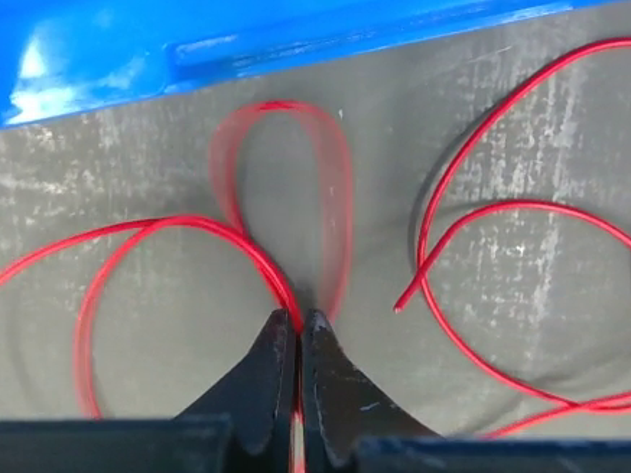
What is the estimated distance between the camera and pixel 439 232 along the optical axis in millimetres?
147

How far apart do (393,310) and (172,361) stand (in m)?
0.064

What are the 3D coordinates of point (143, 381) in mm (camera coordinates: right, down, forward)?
(-50, 42, 160)

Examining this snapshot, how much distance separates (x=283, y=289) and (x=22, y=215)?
0.071 meters

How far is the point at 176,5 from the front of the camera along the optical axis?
79mm

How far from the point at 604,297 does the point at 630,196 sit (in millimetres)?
28

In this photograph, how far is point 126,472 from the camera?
0.104ft

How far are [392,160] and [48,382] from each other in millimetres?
116

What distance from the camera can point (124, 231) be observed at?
0.479ft

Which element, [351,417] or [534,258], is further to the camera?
[534,258]

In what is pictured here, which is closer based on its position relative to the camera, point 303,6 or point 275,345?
point 303,6

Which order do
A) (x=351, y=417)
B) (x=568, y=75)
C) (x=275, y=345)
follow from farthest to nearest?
(x=568, y=75) > (x=275, y=345) > (x=351, y=417)

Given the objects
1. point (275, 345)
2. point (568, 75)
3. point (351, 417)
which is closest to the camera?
point (351, 417)

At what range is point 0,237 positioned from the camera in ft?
0.481

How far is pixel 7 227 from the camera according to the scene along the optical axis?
0.478 ft

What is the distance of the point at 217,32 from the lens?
8.0 centimetres

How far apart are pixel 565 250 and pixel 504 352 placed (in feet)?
0.107

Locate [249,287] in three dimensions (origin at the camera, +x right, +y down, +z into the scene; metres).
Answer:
(-0.018, 0.014, 0.151)

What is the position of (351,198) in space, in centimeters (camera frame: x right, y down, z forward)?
(0.9, -1.0, 14.4)

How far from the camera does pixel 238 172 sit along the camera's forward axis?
0.142 metres

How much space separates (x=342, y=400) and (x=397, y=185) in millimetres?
70

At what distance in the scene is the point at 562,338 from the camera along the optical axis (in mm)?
156

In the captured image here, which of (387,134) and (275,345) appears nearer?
(275,345)
